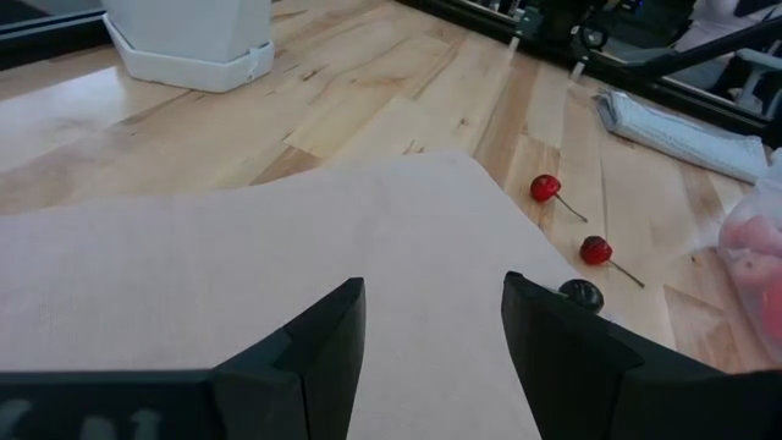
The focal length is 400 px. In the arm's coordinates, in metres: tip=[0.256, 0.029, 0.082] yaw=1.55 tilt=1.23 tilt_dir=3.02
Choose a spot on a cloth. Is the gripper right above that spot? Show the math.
Cloth: pixel (244, 256)
Spot straight below the gripper: (358, 428)
Gap right in the image ≈ -0.071 m
Gap up in the image ≈ 0.082 m
Image right, in the arm's axes = (cos(yaw), sin(yaw)) = (cos(1.55), sin(1.55)) = (0.021, 1.000)
Image up, in the arm's axes = (-sin(yaw), cos(yaw)) = (-1.000, 0.021)
Move = gap right · image right + gap up · image up = -0.071 · (0.021, 1.000) + 0.082 · (-1.000, 0.021) = (-0.083, -0.069) m
Goal = tip + move = (0.256, 0.029) + (-0.083, -0.069) = (0.173, -0.040) m
Length of the move = √((-0.083)² + (-0.069)²) = 0.108 m
Lined up (within 0.02 m)? 0.108 ≥ 0.02, so no
